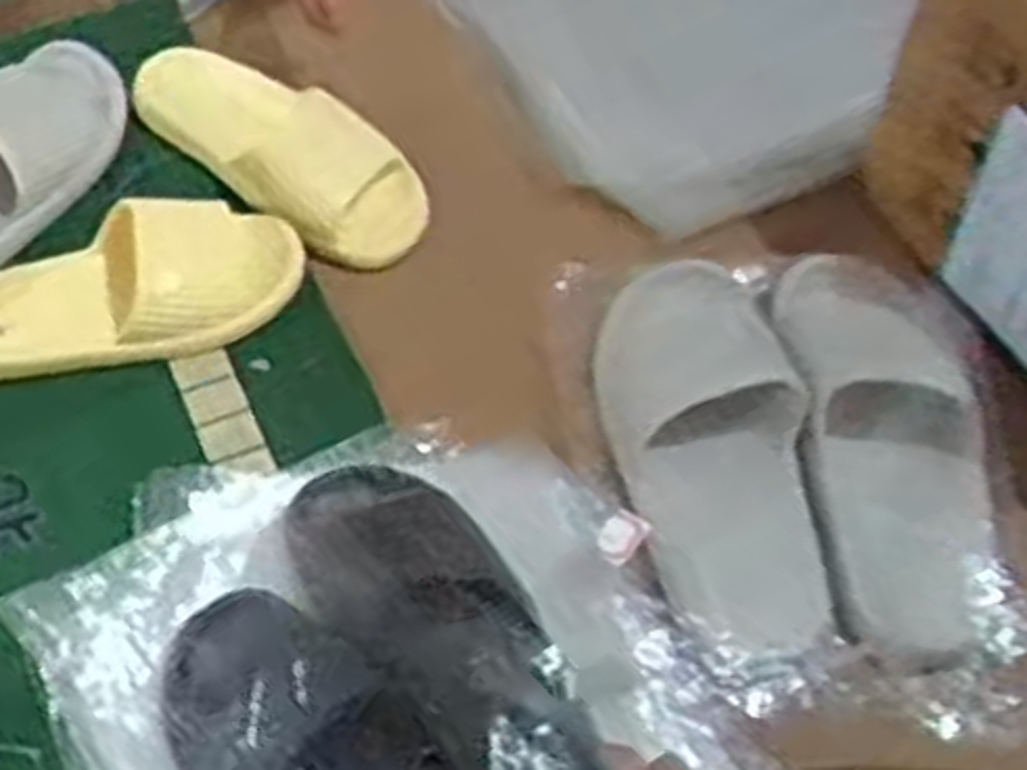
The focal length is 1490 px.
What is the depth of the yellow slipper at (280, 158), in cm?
107.9
